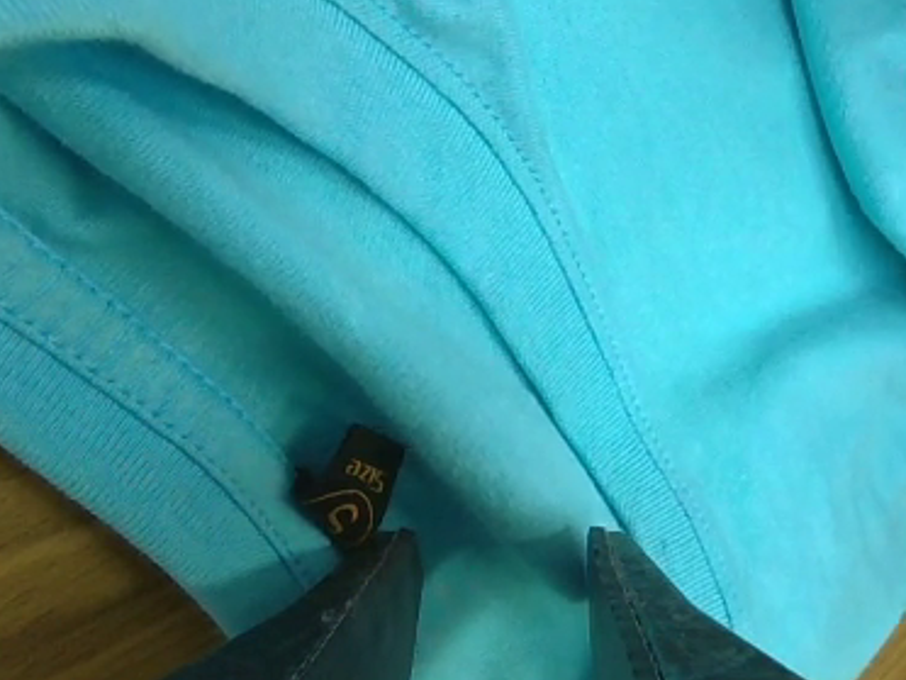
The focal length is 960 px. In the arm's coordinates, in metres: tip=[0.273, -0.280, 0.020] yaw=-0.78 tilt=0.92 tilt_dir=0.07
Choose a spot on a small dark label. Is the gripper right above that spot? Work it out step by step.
Small dark label: at (347, 483)
Going straight down, the gripper lands at: (498, 546)
Gap right in the image ≈ -0.025 m
Gap up in the image ≈ 0.014 m
Image right, in the arm's axes = (cos(yaw), sin(yaw)) = (cos(-0.78), sin(-0.78)) = (0.711, -0.703)
Image up, in the arm's axes = (-sin(yaw), cos(yaw)) = (0.703, 0.711)
Move = gap right × image right + gap up × image up = -0.025 × (0.711, -0.703) + 0.014 × (0.703, 0.711) = (-0.008, 0.028) m
Target = tip + move = (0.273, -0.280) + (-0.008, 0.028) = (0.265, -0.252) m
Distance to move = √((-0.008)² + 0.028²) = 0.029 m
Lined up (within 0.02 m)? 0.029 ≥ 0.02, so no
